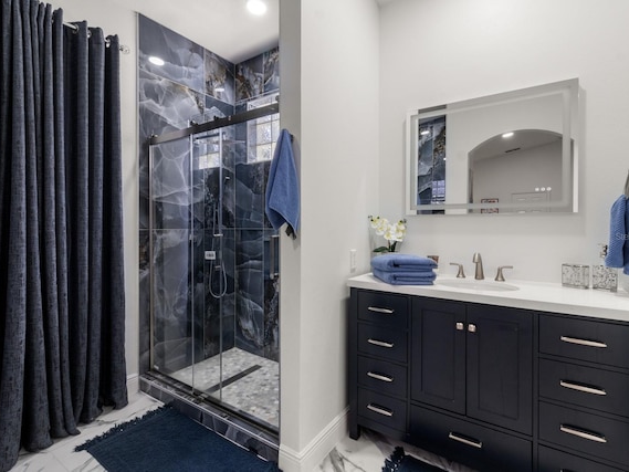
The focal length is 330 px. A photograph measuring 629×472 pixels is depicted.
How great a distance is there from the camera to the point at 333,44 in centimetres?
182

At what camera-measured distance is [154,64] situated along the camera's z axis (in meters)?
2.50

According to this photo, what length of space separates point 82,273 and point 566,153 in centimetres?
286

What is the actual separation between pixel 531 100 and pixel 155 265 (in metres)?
2.74

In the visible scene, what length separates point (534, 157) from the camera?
190 centimetres

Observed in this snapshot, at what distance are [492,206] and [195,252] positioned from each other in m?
2.14

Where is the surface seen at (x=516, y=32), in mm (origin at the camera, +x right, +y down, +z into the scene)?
(1179, -1188, 1947)

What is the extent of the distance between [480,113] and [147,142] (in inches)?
91.8

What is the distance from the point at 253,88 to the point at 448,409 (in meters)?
2.99

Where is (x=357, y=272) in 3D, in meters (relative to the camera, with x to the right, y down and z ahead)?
(0.28, 0.24, 2.13)

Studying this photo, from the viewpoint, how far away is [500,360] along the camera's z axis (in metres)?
1.52

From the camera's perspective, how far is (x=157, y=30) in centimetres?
252

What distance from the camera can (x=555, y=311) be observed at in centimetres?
141

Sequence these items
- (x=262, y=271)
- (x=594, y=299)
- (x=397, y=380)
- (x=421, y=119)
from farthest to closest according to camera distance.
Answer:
(x=262, y=271), (x=421, y=119), (x=397, y=380), (x=594, y=299)

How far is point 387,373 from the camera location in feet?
5.88

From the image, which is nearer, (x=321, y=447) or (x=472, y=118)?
(x=321, y=447)

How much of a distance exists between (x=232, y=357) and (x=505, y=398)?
200cm

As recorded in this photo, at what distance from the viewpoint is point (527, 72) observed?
1.93 m

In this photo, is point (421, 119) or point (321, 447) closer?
point (321, 447)

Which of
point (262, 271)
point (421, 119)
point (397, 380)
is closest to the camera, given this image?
point (397, 380)

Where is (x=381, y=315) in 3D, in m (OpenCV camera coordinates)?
(0.37, 0.44, 1.80)

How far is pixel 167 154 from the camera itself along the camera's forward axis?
8.10ft

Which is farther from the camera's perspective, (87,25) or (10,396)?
(87,25)
